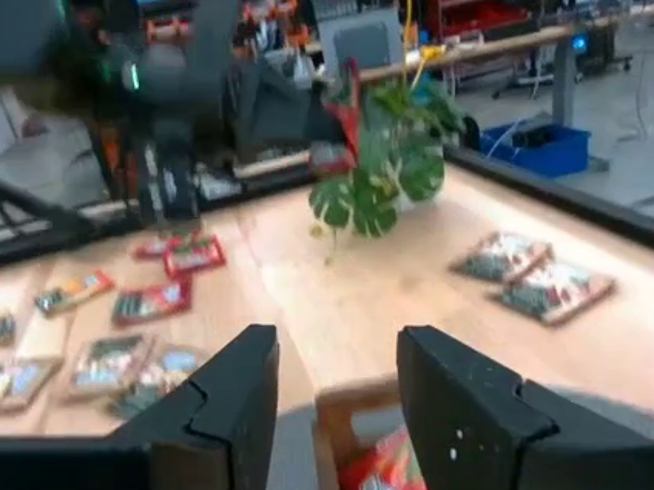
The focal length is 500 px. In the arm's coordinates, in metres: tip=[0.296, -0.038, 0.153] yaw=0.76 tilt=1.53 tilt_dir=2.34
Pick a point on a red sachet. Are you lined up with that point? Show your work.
Red sachet: pixel (387, 487)
Where the gripper would land if lowered straight down: below the picture
Gap right in the picture ≈ 0.007 m
Gap up in the picture ≈ 0.061 m
Picture right, in the arm's axes = (cos(yaw), sin(yaw)) = (cos(0.76), sin(0.76)) = (0.725, 0.689)
Picture up, in the arm's axes = (-sin(yaw), cos(yaw)) = (-0.689, 0.725)
Move = gap right × picture right + gap up × picture up = 0.007 × (0.725, 0.689) + 0.061 × (-0.689, 0.725) = (-0.037, 0.049) m
Goal = tip + move = (0.296, -0.038) + (-0.037, 0.049) = (0.259, 0.011) m
Distance to move = √((-0.037)² + 0.049²) = 0.061 m
Lined up (within 0.02 m)? 0.061 ≥ 0.02, so no
